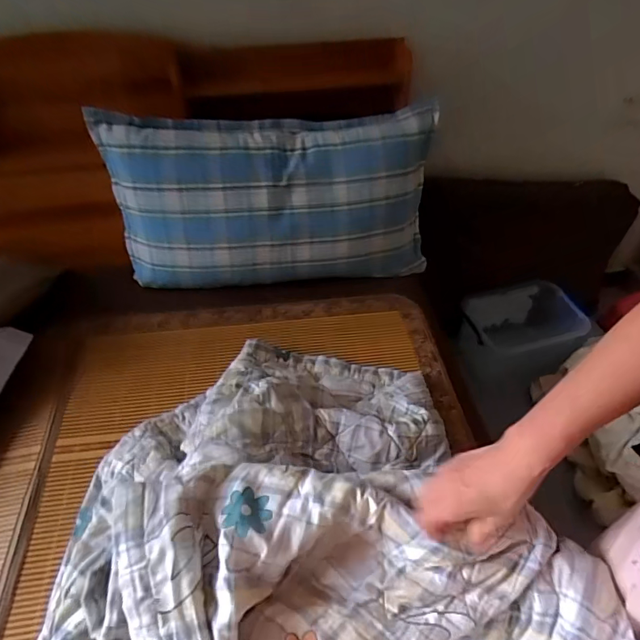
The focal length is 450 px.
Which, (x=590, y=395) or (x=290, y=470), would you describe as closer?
(x=590, y=395)

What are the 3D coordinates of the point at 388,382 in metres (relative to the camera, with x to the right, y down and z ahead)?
(0.134, 0.121, 0.870)

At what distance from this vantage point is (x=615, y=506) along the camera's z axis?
98.3cm

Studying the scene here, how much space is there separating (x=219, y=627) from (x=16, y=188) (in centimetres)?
90.7

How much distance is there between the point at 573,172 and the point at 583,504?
34.49 inches

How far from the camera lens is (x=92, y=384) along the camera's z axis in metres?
0.823

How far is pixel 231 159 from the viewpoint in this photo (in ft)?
2.703

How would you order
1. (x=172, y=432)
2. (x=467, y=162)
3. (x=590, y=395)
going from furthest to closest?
(x=467, y=162)
(x=172, y=432)
(x=590, y=395)

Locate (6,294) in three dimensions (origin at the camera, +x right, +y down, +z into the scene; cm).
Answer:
(-58.2, -4.7, 83.0)

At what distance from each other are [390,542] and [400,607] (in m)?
0.067

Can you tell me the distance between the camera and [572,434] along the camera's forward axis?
1.326 feet

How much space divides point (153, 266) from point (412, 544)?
27.98 inches

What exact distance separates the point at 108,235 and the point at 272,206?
1.402 ft

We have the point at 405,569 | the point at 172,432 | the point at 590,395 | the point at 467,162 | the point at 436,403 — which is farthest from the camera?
the point at 467,162

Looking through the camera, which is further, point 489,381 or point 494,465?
point 489,381

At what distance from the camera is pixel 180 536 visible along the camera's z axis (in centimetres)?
48.0

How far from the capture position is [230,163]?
2.706 ft

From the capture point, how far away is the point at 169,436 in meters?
0.751

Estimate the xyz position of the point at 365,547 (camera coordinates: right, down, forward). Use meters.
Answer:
(0.055, 0.274, 0.538)

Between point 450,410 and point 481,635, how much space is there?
0.380m

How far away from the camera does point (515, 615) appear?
1.671 feet

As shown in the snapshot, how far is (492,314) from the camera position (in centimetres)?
134.5

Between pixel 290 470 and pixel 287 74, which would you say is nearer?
pixel 290 470
